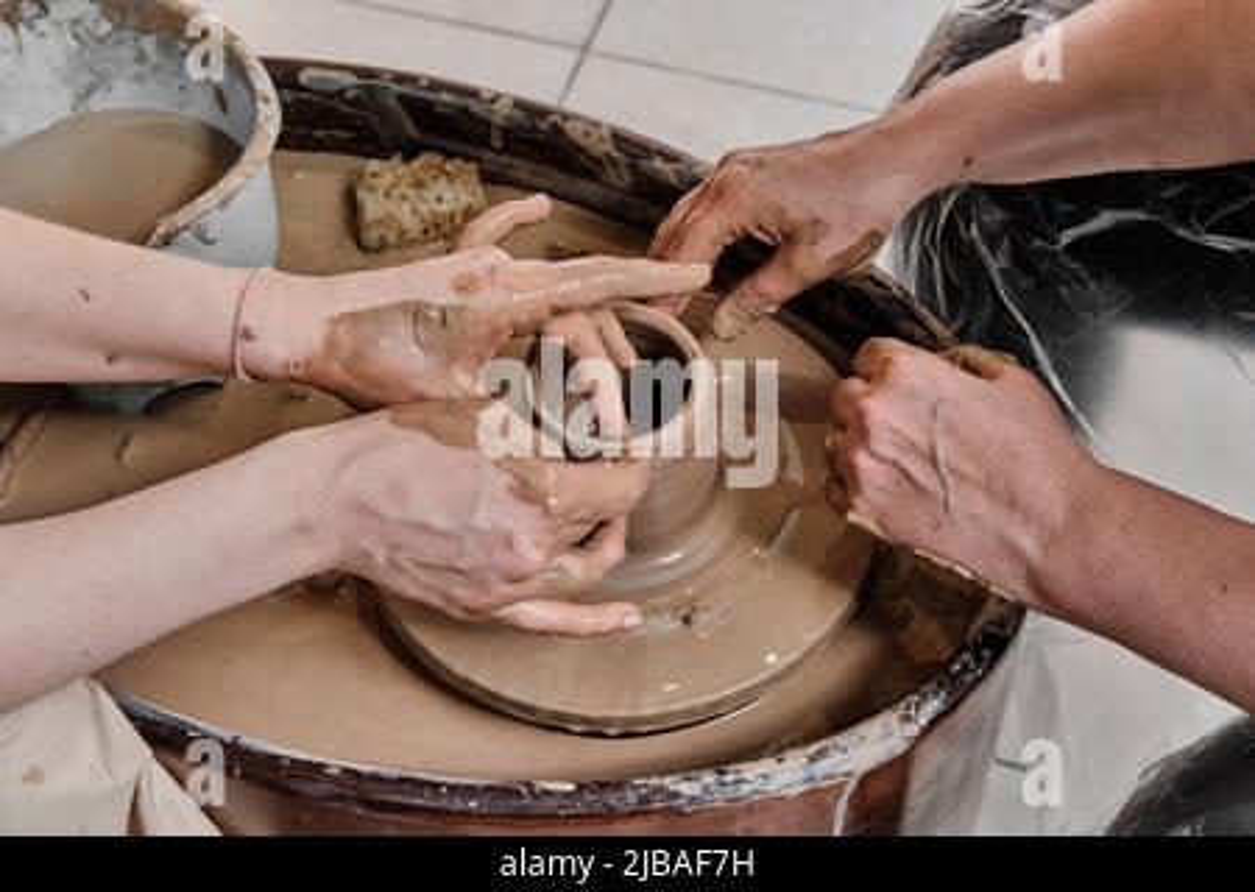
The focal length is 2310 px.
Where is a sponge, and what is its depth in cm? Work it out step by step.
Location: (416, 202)
Edge pixels: (358, 213), (481, 188)
Span in pixels = √((481 − 358)² + (213 − 188)²) = 126 px
Actual span ≈ 7.0 cm
Distance = focal length × actual span / span in pixels = 2310 × 7.0 / 126 = 128.3 cm
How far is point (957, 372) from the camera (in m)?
1.115
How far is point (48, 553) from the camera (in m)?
1.026
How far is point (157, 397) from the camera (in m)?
1.216
